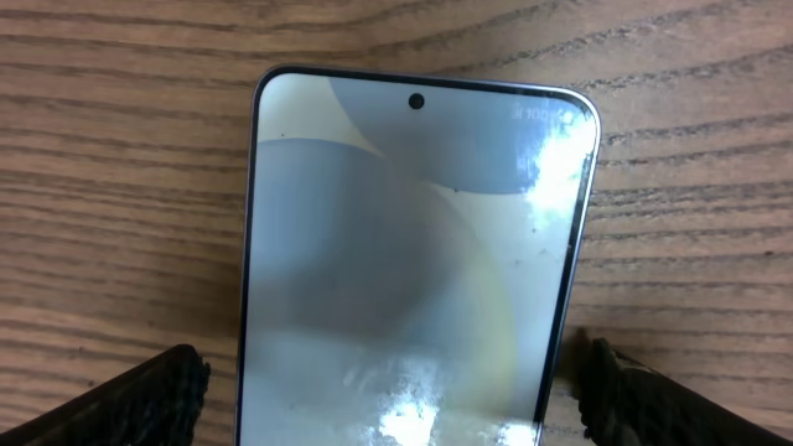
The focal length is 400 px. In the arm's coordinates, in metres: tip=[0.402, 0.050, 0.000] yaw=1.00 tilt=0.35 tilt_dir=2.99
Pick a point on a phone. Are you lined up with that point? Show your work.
Phone: at (410, 248)
Spot straight below the gripper: (394, 364)
Gap right in the image ≈ 0.003 m
Gap up in the image ≈ 0.028 m
Image right, in the arm's axes = (cos(yaw), sin(yaw)) = (cos(1.00), sin(1.00)) = (0.540, 0.841)
Image up, in the arm's axes = (-sin(yaw), cos(yaw)) = (-0.841, 0.540)
Move = gap right × image right + gap up × image up = 0.003 × (0.540, 0.841) + 0.028 × (-0.841, 0.540) = (-0.022, 0.018) m
Target = tip + move = (0.402, 0.050) + (-0.022, 0.018) = (0.380, 0.068) m
Length of the move = √((-0.022)² + 0.018²) = 0.028 m
Lined up (within 0.02 m)? 0.028 ≥ 0.02, so no
